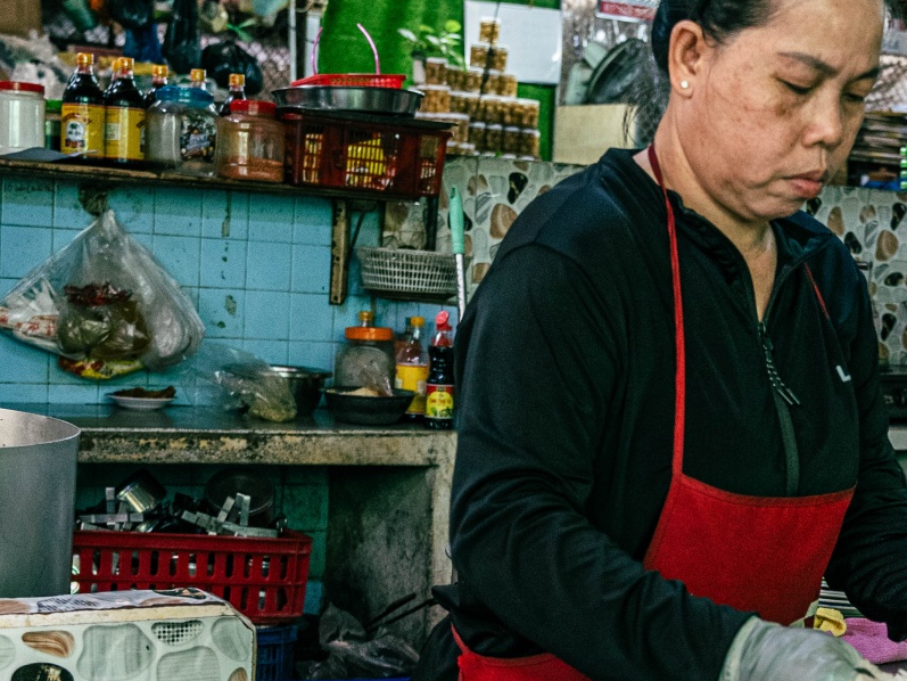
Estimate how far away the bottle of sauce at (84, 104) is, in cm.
575.0
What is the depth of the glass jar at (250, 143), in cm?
594.9
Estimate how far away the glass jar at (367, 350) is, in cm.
614.1
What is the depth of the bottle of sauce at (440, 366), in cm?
612.9
